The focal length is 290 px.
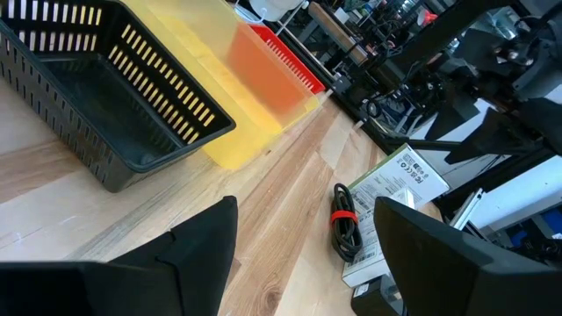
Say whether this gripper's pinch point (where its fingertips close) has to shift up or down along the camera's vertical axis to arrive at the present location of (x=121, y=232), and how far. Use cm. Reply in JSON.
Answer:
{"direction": "down", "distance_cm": 2.8}

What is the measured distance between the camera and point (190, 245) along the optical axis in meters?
0.067

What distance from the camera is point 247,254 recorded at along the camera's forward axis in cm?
24.4

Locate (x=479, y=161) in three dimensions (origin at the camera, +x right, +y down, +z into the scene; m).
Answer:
(0.470, 0.002, 0.676)

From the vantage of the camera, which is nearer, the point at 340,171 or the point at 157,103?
the point at 157,103

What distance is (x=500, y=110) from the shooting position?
318 millimetres

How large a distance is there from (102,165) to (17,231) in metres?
0.055

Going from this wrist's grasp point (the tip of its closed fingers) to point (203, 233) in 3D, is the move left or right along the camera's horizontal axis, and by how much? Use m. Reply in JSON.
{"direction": "left", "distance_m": 0.031}

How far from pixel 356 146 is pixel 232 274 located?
45.3cm

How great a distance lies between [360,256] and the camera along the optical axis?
0.311m

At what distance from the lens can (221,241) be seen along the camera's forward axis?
86mm

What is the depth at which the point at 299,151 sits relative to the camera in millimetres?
423

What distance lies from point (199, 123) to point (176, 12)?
0.871ft

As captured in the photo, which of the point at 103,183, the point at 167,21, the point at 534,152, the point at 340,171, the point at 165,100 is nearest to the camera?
the point at 103,183

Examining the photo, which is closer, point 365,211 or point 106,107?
point 106,107

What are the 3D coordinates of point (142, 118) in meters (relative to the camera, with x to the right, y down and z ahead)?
(-0.131, -0.040, 0.263)

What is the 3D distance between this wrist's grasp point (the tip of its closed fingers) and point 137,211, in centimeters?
14.9

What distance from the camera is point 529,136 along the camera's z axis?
0.942 feet

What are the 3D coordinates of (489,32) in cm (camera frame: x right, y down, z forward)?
(20.8, -12.9, 28.3)

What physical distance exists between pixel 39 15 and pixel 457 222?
780mm

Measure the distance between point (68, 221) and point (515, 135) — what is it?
0.395 metres

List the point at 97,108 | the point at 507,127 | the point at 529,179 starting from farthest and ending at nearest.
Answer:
the point at 529,179 → the point at 507,127 → the point at 97,108

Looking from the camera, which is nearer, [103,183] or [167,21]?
[103,183]

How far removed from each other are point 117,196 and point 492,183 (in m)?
0.766

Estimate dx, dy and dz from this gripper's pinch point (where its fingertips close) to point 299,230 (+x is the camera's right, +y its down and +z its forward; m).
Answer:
(0.007, 0.056, 0.200)

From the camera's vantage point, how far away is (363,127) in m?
0.719

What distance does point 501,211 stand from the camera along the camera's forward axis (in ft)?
11.759
